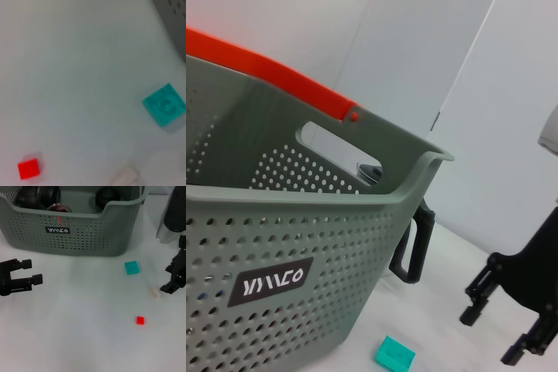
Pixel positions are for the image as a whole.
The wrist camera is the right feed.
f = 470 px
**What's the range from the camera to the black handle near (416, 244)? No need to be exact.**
The camera is separated from the black handle near (416, 244) by 22 in.

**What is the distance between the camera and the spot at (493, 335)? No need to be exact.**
From the lens, the spot at (493, 335) is about 23 in away.

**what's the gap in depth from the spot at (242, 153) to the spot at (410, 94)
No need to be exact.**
Behind the spot at (242, 153), at a greater camera distance, sits the spot at (410, 94), by 13 in.

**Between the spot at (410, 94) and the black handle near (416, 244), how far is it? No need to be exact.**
The estimated distance from the spot at (410, 94) to the black handle near (416, 244) is 14 in.

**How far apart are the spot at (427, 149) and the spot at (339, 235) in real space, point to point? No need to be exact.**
The direct distance between the spot at (427, 149) and the spot at (339, 235) works out to 6 in.

